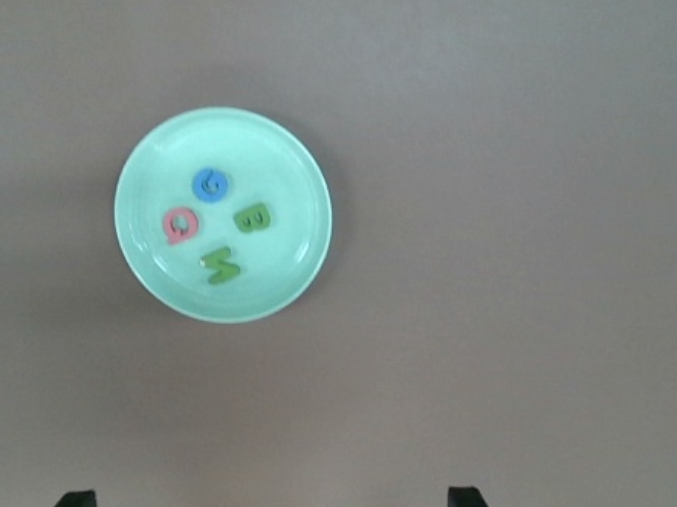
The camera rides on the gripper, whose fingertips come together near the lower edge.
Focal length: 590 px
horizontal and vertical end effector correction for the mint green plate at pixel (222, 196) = 2.7 in left, 3.8 in up
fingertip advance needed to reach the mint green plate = 15.9 in
